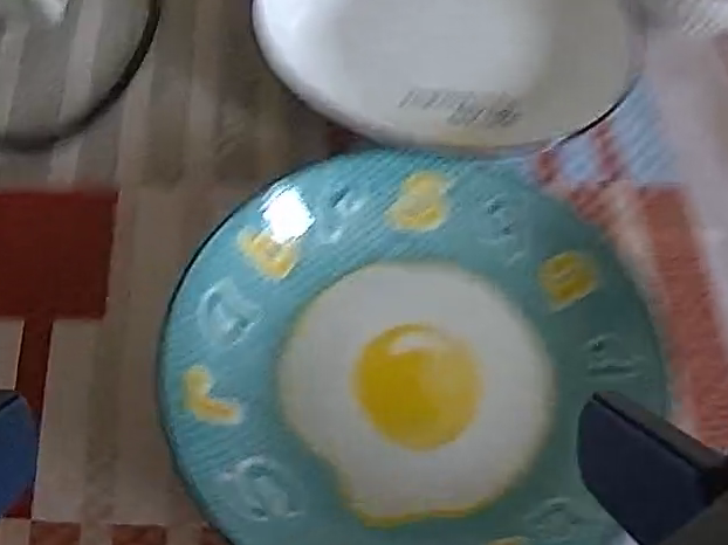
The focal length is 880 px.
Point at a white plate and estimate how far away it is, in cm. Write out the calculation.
Location: (448, 20)
Edges: (254, 3), (639, 35)
Size in the image = sqrt((639 - 254)^2 + (35 - 3)^2) = 386 px
True size: about 20.8 cm
Distance = focal length * true size / size in the image = 880 * 20.8 / 386 = 47.4 cm
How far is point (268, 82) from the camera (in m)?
0.468
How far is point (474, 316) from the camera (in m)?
0.367
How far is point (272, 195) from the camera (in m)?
0.375
